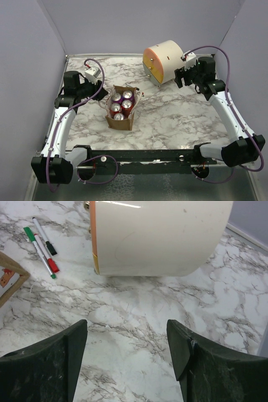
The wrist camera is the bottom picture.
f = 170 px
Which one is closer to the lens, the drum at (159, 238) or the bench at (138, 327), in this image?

The nearer one is the drum.

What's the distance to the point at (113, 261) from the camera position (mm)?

Maybe 236 millimetres.

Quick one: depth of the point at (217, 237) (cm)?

21.5 centimetres, roughly.

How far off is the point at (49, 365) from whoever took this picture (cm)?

Depth: 8.0 centimetres.

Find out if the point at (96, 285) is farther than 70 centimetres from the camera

no

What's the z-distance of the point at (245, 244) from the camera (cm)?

47.4 centimetres or so.

